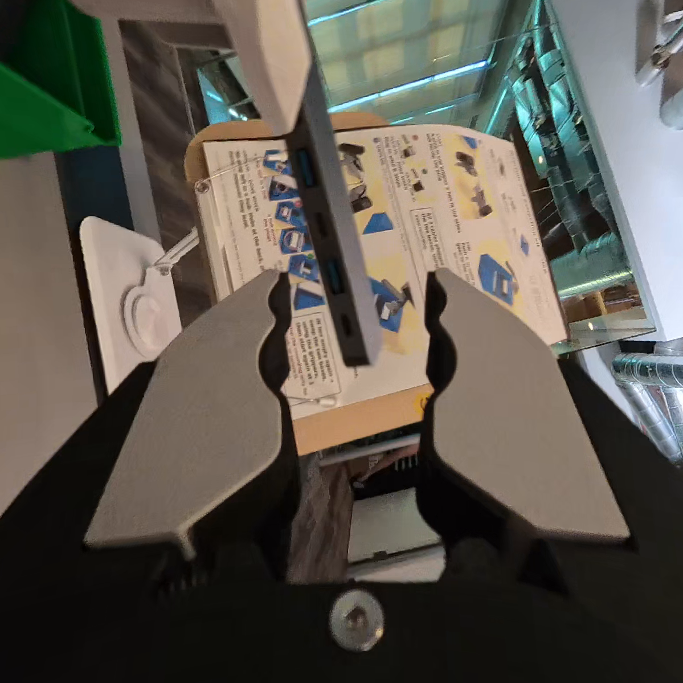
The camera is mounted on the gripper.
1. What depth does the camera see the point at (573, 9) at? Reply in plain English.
Estimated at 2.54 m.
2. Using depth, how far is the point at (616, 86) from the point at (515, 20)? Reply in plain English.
2.32 m
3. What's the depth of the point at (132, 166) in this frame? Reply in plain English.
Approximately 0.59 m.
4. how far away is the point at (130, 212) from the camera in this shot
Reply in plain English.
0.57 m.
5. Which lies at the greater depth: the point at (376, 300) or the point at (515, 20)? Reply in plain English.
It's the point at (515, 20).
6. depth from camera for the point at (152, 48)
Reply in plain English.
The camera is 2.68 m from the point at (152, 48).
